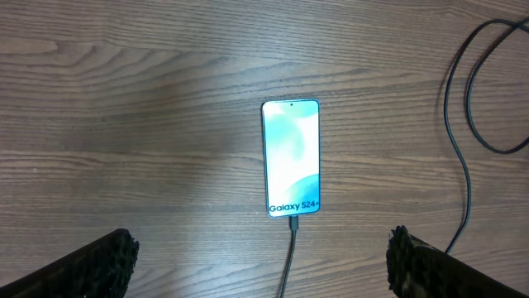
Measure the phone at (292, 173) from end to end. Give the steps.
Physical span ~ 15.6 cm
Endpoints: (290, 100), (294, 214)
Span in pixels = sqrt((294 - 290)**2 + (214 - 100)**2) = 114 px
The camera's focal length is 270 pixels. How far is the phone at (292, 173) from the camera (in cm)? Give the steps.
Distance = focal length * physical span / span in pixels = 270 * 15.6 / 114 = 36.9 cm
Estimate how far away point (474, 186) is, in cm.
43.2
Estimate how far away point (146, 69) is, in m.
0.312
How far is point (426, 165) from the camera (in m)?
0.407
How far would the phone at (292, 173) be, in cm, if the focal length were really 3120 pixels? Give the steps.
Distance = focal length * physical span / span in pixels = 3120 * 15.6 / 114 = 426.9 cm
